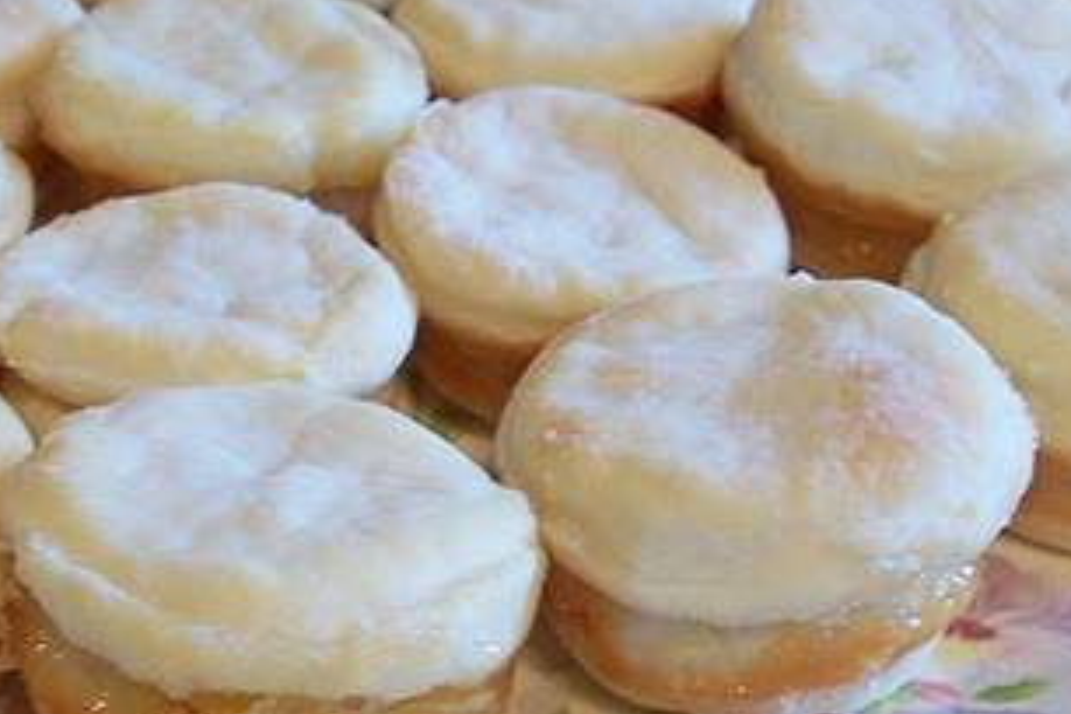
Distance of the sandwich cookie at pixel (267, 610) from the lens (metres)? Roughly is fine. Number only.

0.29

